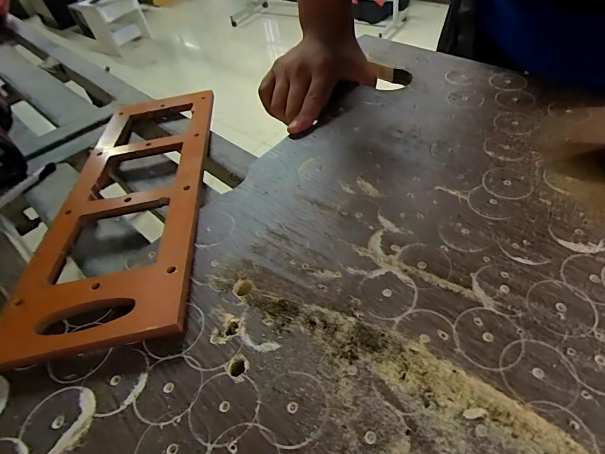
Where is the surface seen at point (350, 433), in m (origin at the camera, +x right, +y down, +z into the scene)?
(0.023, 0.095, 0.167)

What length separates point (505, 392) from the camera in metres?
0.168

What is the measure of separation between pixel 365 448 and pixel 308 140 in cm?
24.7

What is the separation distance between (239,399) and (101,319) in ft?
0.347

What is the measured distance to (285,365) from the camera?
19.4 cm

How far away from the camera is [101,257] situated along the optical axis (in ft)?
0.964

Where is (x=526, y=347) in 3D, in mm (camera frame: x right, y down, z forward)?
(116, 62, 180)

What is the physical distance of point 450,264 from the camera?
0.221m

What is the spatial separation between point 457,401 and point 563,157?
0.215 metres

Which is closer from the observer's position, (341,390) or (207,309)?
(341,390)

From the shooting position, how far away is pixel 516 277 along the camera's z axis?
0.207 m

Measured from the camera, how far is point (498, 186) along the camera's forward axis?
0.850 feet

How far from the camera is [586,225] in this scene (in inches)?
8.83

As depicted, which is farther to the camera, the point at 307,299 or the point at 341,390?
the point at 307,299

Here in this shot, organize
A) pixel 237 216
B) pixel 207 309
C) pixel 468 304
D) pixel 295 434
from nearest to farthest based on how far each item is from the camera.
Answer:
pixel 295 434 → pixel 468 304 → pixel 207 309 → pixel 237 216

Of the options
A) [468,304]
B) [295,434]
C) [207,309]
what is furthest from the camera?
[207,309]

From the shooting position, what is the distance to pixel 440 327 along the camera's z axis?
194 millimetres

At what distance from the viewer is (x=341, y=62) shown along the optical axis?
37.7 centimetres

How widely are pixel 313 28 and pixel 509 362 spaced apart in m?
0.374

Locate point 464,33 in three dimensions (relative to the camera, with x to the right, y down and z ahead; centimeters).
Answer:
(19.3, -22.9, 41.9)

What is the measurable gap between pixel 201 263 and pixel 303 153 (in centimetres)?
13.2

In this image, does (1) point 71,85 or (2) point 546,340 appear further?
(1) point 71,85

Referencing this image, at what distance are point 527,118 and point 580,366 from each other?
8.79 inches
